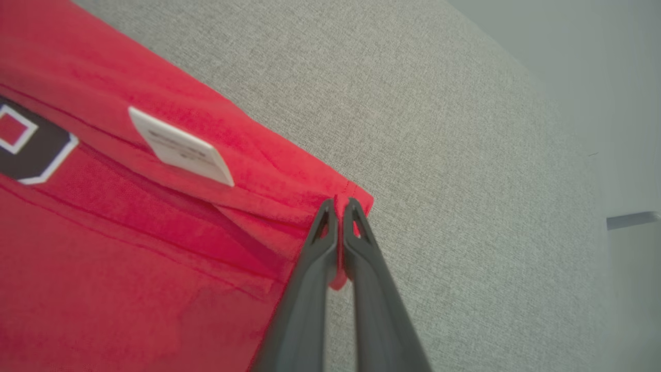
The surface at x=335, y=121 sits 172 mm from the camera.
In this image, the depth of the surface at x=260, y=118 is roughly 153 mm.
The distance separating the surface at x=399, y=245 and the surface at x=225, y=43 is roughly 170 mm.
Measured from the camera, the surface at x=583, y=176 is 290 mm away.
